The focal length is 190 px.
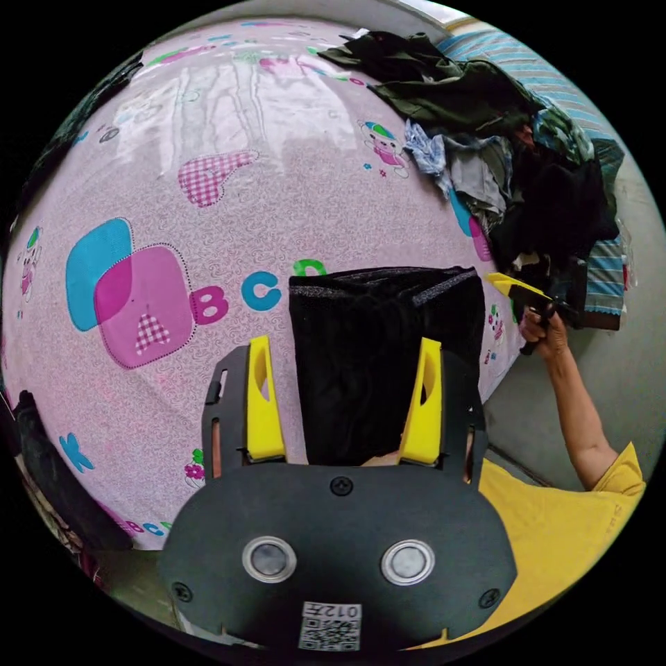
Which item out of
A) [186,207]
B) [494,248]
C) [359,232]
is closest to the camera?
[186,207]

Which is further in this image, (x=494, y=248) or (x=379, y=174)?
(x=494, y=248)

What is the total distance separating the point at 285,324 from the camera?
0.630ft

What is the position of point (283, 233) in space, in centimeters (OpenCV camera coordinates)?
(-5.4, -10.9, 18.1)

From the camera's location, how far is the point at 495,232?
332mm

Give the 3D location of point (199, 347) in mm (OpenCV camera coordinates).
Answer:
(-135, 9, 166)

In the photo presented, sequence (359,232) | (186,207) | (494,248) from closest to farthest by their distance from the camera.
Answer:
(186,207)
(359,232)
(494,248)

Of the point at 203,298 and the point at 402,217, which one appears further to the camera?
the point at 402,217

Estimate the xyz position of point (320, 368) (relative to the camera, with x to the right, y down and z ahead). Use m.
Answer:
(-0.014, 0.025, 0.171)

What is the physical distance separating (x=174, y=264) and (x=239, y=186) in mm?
107

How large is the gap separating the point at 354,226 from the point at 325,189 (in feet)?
0.192

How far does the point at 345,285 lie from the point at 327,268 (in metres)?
0.048

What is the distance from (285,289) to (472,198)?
1.463 feet

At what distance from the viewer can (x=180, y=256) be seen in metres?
0.147

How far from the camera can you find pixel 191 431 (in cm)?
16.7

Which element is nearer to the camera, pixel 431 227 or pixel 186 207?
pixel 186 207

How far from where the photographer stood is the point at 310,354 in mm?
167

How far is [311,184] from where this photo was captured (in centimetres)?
18.6

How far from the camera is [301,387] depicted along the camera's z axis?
173 millimetres

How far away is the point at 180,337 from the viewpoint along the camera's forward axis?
157mm

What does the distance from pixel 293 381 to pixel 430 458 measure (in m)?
0.168

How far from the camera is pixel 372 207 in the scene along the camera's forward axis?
0.726 ft

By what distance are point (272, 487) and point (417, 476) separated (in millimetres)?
43
